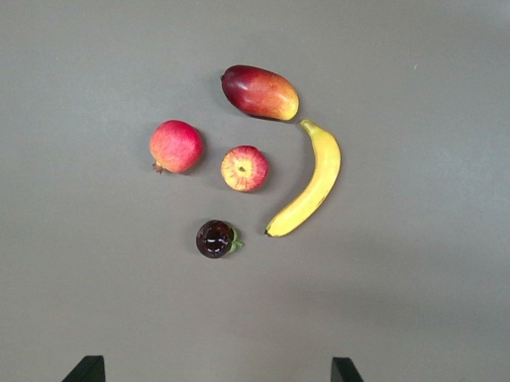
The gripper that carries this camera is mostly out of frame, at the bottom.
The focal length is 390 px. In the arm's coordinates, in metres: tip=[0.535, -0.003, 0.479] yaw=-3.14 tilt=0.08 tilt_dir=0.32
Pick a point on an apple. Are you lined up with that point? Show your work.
Apple: at (244, 164)
Where the gripper would land: (257, 237)
Gap right in the picture ~ -0.017 m
Gap up in the picture ~ 0.115 m
Picture right, in the arm's axes = (cos(yaw), sin(yaw)) = (cos(-3.14), sin(-3.14)) = (-1.000, -0.002)
Picture up, in the arm's axes = (-sin(yaw), cos(yaw)) = (0.002, -1.000)
Move = gap right * picture right + gap up * picture up = -0.017 * (-1.000, -0.002) + 0.115 * (0.002, -1.000) = (0.017, -0.115) m
New position = tip + move = (0.535, -0.003) + (0.017, -0.115) = (0.552, -0.118) m
Length of the move = sqrt(0.017**2 + (-0.115)**2) = 0.116 m
Lined up (within 0.02 m)? 0.116 >= 0.02, so no
